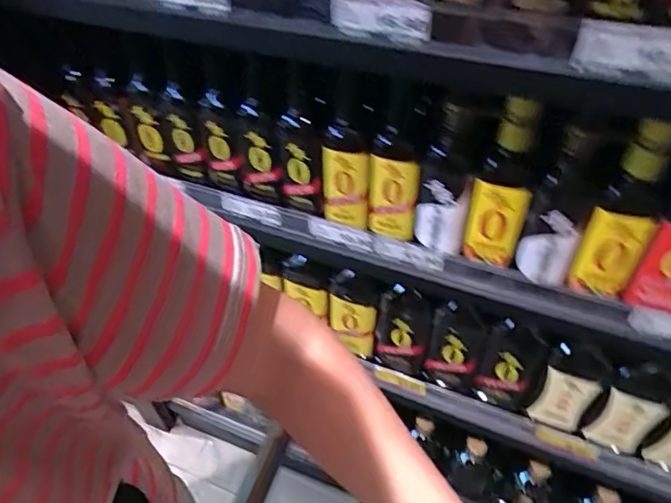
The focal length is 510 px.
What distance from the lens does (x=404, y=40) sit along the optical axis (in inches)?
18.74

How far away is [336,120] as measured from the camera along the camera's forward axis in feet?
1.994

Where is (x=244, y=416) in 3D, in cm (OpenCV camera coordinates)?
(-21.1, 38.2, 118.8)

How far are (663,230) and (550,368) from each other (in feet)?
0.894

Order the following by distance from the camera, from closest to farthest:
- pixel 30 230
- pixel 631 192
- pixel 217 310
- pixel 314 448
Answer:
pixel 30 230 → pixel 217 310 → pixel 314 448 → pixel 631 192

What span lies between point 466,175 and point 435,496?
35.0cm

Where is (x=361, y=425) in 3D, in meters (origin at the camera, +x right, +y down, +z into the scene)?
(0.018, 0.121, 0.355)

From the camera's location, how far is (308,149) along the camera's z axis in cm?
64.4

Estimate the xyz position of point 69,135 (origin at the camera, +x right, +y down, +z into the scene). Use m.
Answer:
(-0.105, -0.046, 0.203)

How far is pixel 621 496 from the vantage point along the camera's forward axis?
83.5cm

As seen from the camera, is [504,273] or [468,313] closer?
[504,273]

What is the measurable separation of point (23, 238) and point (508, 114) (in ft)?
1.478

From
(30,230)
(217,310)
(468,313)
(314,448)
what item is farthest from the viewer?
(468,313)

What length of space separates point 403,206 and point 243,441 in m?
0.825

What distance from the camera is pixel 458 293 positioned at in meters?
0.677

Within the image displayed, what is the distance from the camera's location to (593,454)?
0.774 meters

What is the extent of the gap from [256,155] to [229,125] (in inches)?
2.07

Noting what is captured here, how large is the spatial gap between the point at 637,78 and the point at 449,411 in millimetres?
611

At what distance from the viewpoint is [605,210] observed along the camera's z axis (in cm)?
53.4

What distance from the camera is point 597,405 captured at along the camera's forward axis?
721mm

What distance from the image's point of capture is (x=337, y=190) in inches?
26.13

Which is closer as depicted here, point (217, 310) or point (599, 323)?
point (217, 310)

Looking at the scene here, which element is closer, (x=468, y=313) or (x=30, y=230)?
(x=30, y=230)
